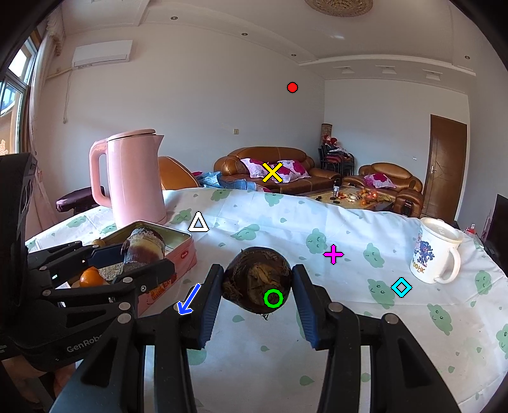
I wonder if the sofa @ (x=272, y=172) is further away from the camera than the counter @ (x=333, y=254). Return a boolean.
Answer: True
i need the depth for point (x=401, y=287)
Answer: 23.7cm.
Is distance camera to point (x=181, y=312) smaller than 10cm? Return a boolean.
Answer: True
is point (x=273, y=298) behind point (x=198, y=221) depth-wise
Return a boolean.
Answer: False
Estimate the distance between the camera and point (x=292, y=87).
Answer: 326.9cm.
